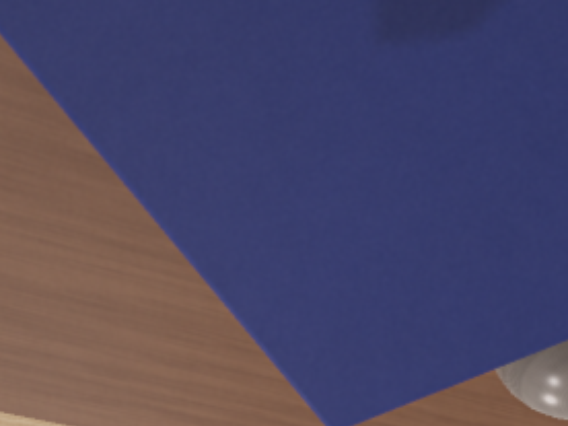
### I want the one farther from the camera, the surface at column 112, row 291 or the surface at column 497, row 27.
surface at column 112, row 291

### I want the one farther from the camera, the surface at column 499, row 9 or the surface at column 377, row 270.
surface at column 377, row 270

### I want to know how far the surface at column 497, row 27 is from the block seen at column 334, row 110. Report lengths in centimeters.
2.1

